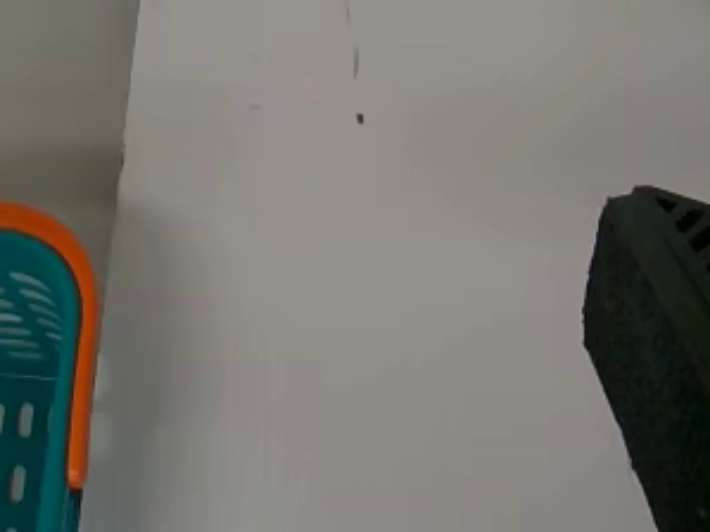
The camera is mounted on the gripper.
please estimate depth for pixel (81, 355)
a) 111.9 cm
b) 65.7 cm
c) 38.6 cm
c
what is distance of the basket near (13, 214) to the camera
a) 26.5 cm
b) 42.0 cm
c) 16.7 cm
d) 10.6 cm
b
Which one is deeper in the image, pixel (466, 155) or pixel (62, 530)?
a) pixel (62, 530)
b) pixel (466, 155)
b
Which lies at a shorter distance from the camera: pixel (689, 15) or pixel (452, 347)?
a) pixel (452, 347)
b) pixel (689, 15)
a
What distance separates pixel (17, 343) from the camera?
a) 51.8 cm
b) 165.9 cm
c) 92.7 cm
d) 296.9 cm
a
